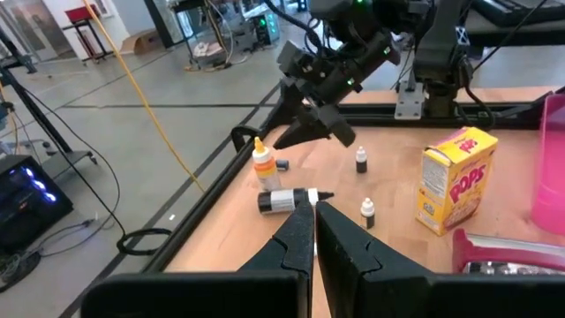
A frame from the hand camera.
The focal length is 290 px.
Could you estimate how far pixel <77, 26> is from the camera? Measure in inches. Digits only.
221.5
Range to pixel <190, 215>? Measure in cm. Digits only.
47.9
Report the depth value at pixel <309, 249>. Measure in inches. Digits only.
2.8
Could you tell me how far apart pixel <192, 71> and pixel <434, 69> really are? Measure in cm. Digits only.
458.5
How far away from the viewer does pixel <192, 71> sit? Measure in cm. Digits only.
454.1
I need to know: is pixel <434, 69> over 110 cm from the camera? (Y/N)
N
